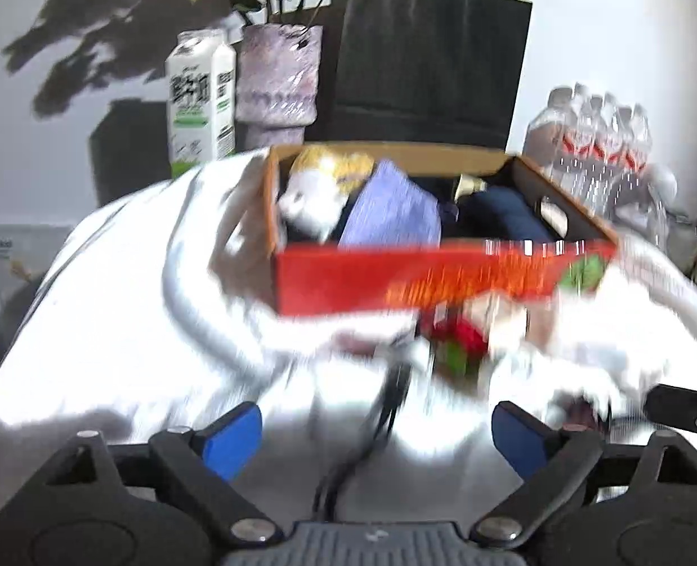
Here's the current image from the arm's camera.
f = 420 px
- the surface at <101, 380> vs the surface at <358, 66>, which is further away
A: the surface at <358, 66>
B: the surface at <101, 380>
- A
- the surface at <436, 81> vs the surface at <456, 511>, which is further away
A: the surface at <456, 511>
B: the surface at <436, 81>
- B
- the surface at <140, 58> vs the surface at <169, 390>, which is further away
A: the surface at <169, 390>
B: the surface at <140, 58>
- B
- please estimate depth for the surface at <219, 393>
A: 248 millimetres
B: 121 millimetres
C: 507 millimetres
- A
